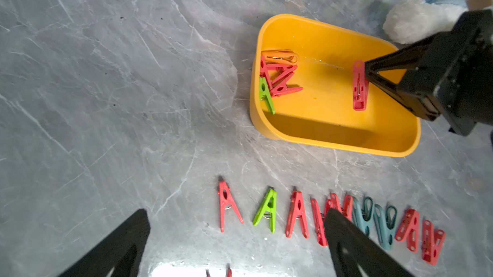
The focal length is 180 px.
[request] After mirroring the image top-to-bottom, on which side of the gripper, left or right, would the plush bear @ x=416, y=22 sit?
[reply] Right
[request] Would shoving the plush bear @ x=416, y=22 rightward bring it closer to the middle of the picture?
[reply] No
